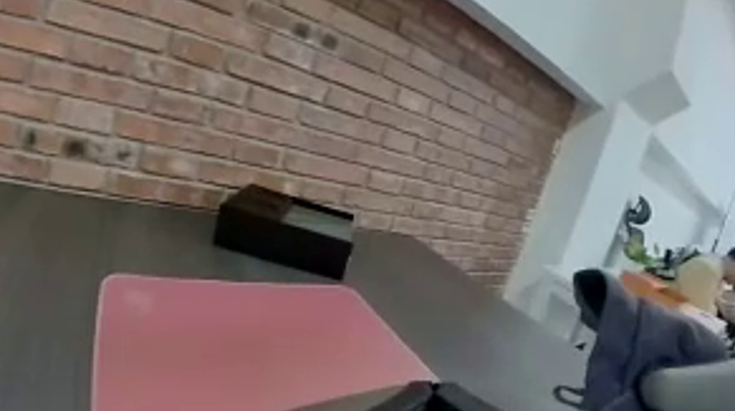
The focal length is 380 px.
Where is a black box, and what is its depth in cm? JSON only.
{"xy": [284, 228], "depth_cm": 64.9}
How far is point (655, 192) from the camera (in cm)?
237.5
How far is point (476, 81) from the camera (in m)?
1.126
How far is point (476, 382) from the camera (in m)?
0.513
